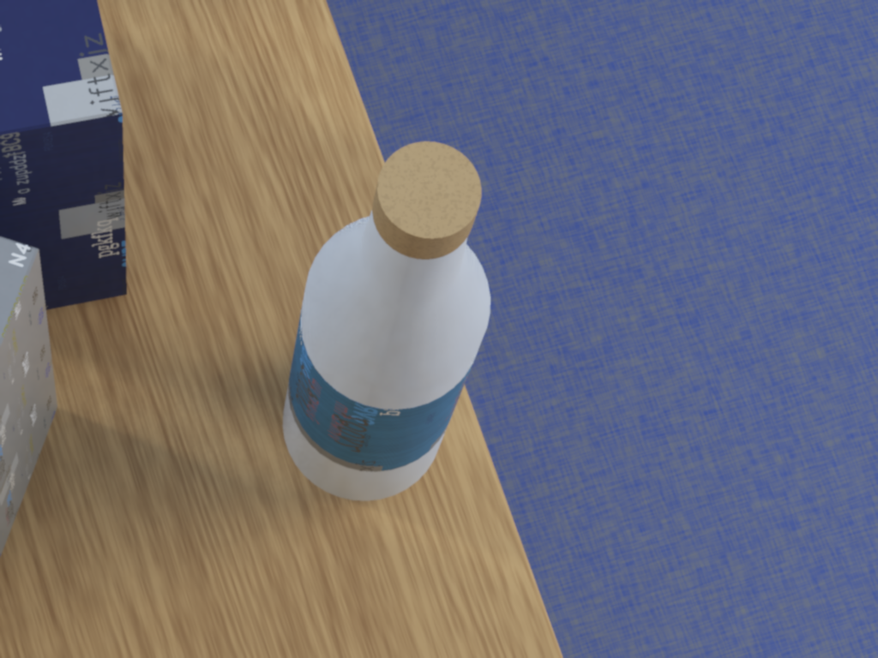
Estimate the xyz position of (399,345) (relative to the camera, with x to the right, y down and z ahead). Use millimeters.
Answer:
(-12, 5, 754)

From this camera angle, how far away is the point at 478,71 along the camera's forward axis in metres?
1.767

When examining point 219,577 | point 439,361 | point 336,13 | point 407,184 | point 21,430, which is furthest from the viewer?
point 336,13

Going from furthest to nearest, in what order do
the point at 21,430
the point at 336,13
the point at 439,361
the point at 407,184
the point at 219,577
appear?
the point at 336,13
the point at 219,577
the point at 21,430
the point at 439,361
the point at 407,184

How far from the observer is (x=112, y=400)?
902 millimetres

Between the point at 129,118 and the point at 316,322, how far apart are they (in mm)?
204

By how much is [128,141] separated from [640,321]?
0.826m

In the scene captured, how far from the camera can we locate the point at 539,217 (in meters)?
1.735

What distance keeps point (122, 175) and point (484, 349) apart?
905 millimetres

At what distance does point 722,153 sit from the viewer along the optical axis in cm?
176.7

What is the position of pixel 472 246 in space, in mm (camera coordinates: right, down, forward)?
(23, -59, 1721)

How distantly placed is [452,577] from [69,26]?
0.846 feet

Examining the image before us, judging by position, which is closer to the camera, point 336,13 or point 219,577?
point 219,577

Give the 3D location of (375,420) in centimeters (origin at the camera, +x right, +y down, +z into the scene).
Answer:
(-2.1, 3.0, 80.4)

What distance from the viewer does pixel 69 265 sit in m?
0.872

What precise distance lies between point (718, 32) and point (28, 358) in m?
1.087

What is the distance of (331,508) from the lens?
89.8 centimetres

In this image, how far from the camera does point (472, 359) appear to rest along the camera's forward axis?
79.1 cm

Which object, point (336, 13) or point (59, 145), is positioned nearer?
point (59, 145)

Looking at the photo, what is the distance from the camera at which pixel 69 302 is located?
909 mm

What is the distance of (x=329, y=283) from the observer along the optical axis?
0.760 m

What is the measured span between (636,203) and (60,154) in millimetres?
1005

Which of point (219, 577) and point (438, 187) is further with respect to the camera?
point (219, 577)
